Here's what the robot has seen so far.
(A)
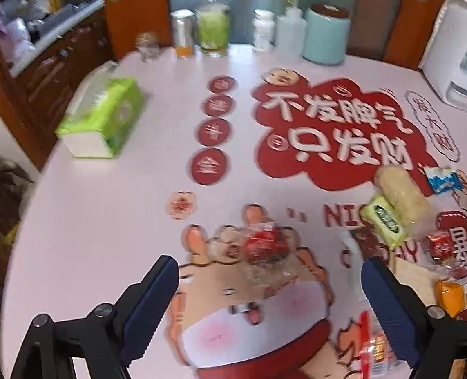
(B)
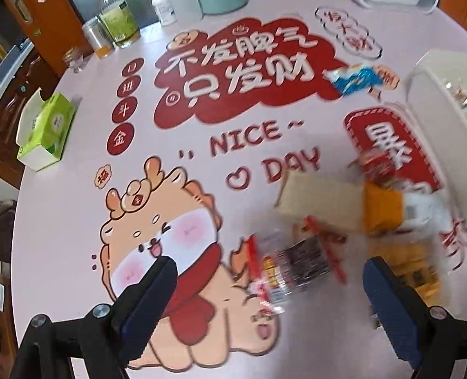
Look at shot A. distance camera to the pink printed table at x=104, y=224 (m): 0.292
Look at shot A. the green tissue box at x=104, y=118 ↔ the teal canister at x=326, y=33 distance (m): 0.450
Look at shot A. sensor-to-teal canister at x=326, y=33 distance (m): 0.427
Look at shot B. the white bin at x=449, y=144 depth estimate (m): 0.209
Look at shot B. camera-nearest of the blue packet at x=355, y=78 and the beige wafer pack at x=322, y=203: beige wafer pack
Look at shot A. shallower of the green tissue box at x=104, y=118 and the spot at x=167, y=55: green tissue box at x=104, y=118
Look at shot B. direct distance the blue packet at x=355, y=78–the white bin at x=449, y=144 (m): 0.159
